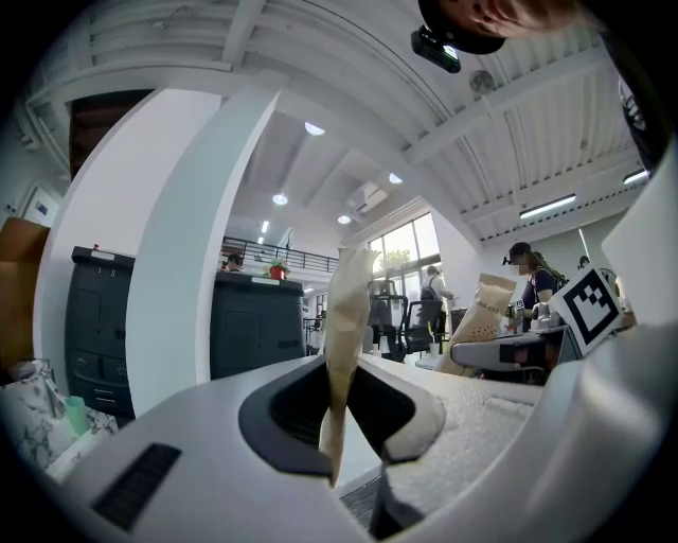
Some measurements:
Input: How far off is pixel column 350, row 216 from whoever took this picture? In metres, please. Reply in plain English.
Output: Seen from the camera, pixel column 350, row 216 lies at a depth of 6.7 meters.
Input: In terms of distance to the camera, which is greater: pixel column 281, row 176 or pixel column 465, row 179? Reply in plain English.
Output: Of pixel column 281, row 176 and pixel column 465, row 179, the one sitting further away is pixel column 281, row 176.
Input: Need the farther of pixel column 289, row 179 and pixel column 250, row 162 from the camera. Reply in plain English.
Output: Out of pixel column 289, row 179 and pixel column 250, row 162, the one further from the camera is pixel column 289, row 179.
Input: Which of these two is further from the camera: pixel column 359, row 229, pixel column 420, row 235? Reply in plain English.
Output: When pixel column 359, row 229 and pixel column 420, row 235 are compared by camera distance, the farther is pixel column 359, row 229.
